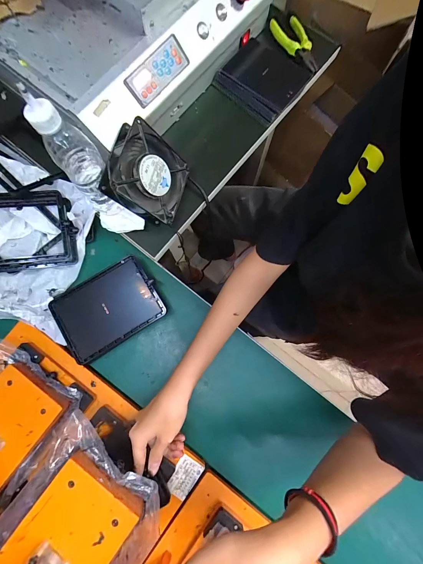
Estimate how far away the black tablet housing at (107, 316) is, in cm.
40.8
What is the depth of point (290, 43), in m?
0.486
